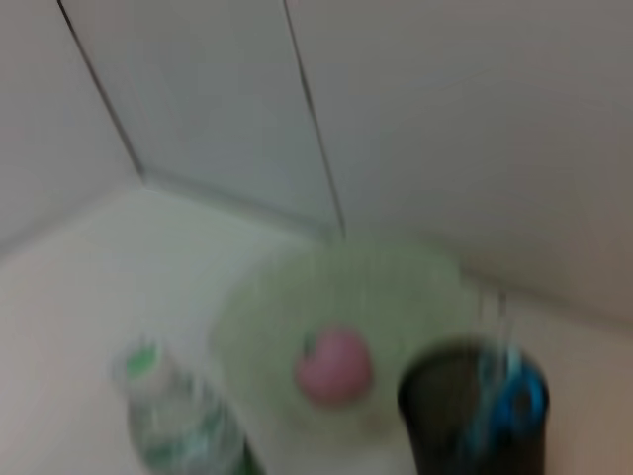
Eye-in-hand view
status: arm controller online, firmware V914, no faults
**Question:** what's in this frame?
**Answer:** A blurry view of a white surface against pale panels, with a clear bottle, a pale green round plate holding a pink object, and a dark cup with something blue in it.

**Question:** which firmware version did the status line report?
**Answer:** It reported firmware V914.

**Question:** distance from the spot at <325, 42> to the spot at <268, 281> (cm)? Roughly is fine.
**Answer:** 22 centimeters

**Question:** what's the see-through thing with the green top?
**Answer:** It's a clear bottle with a green cap.

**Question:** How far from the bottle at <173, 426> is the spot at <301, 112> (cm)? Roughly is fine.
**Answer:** 33 centimeters

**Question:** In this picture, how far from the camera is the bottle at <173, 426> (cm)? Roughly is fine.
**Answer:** 33 centimeters

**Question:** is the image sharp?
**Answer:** No, it's quite blurry.

